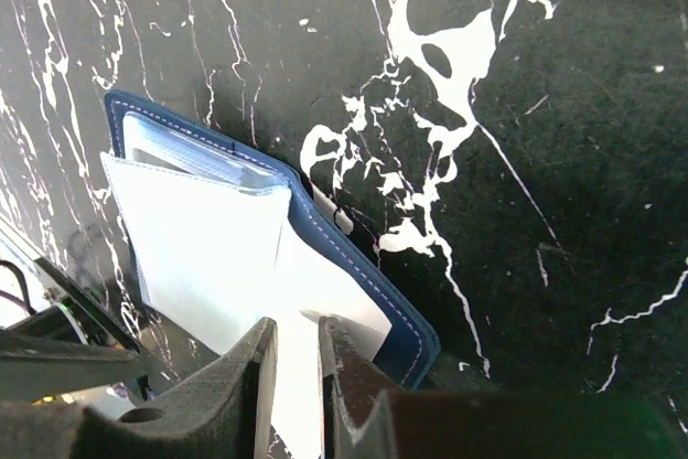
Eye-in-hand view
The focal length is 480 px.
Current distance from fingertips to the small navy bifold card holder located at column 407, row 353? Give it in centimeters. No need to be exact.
4
